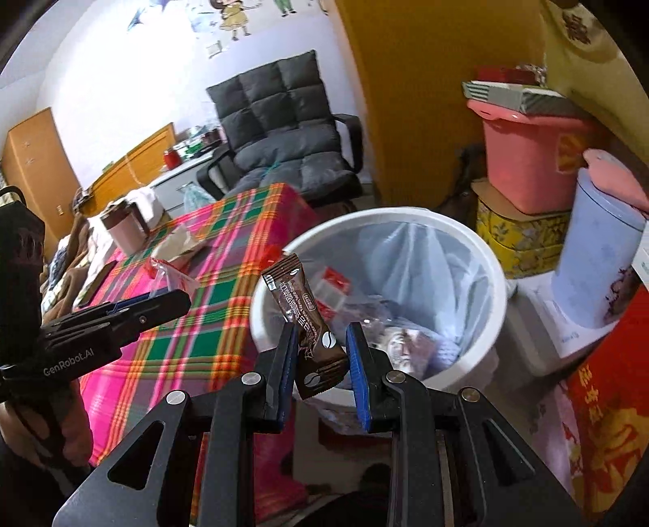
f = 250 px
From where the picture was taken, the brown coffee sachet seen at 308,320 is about 12.3 centimeters away.
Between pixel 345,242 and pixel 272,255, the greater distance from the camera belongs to pixel 345,242.
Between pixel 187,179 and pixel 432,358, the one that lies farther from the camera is pixel 187,179.
